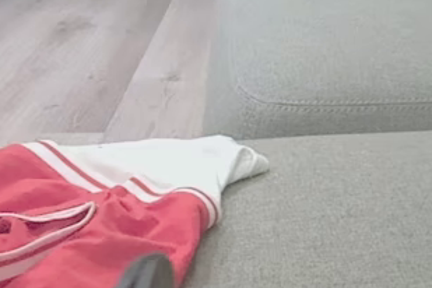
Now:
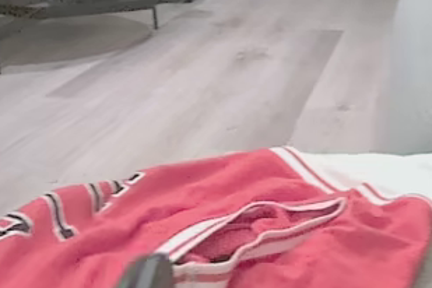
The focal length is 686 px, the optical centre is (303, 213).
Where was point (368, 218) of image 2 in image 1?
[126, 223]
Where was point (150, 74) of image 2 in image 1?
out of view
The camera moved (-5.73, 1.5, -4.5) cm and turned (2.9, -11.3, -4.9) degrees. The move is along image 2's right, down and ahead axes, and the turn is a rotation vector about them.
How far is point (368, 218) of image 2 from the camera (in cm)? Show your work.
Same point in image 1: (126, 223)
Lens distortion: small
Without the rotation = (126, 223) rotated by (-2.9, 11.3, 4.9) degrees = (263, 248)
Shift in x = 263 - 368 = -105 px
Pixels from centre = 263 - 303 = -40 px
Depth = (focal length × move right - pixels from centre × move ahead) / shift = (686 × (-5.73) - (-40) × (-4.5)) / (-105) = (-3930.78 - 180) / (-105) = -4110.78 / (-105) = 39.2 cm
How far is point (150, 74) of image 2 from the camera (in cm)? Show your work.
Same point in image 1: out of view, so can't triangulate
Estimated depth ≈ 207.7 cm
